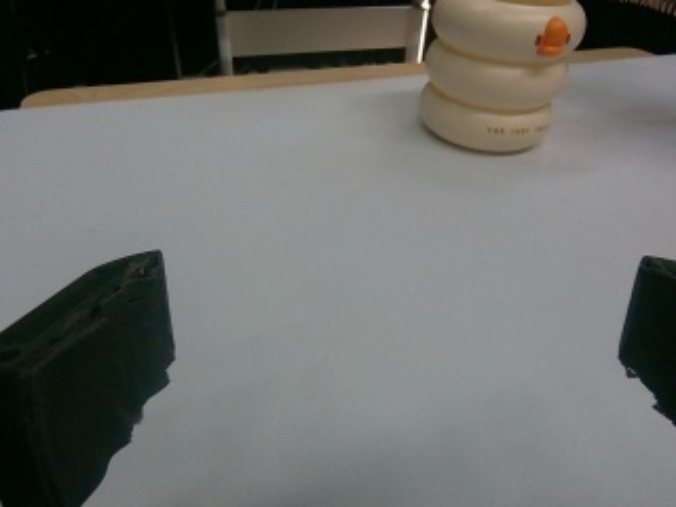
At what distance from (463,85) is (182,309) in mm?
233

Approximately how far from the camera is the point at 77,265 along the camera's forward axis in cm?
22.8

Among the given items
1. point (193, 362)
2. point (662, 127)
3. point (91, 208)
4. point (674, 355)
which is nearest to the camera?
point (674, 355)

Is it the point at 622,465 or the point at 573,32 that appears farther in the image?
the point at 573,32

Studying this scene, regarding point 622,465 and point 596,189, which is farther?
point 596,189

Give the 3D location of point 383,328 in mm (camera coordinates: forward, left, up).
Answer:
(204, -20, -33)

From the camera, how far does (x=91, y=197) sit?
0.273m

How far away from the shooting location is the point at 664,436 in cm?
16.8

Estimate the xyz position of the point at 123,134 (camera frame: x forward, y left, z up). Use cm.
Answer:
(33.5, 15.4, 8.6)

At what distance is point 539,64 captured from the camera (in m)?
0.293

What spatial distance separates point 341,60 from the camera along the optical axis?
1895 mm

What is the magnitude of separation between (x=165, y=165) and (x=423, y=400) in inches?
8.83

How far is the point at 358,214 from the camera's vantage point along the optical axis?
27.1 cm

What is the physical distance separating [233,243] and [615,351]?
19.1 centimetres

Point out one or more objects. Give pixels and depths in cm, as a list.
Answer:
- cream holder (497, 72): 29.8 cm

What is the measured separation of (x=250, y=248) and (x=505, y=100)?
200mm

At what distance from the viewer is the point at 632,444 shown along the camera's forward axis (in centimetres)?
16.5

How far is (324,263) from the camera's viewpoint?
0.236m
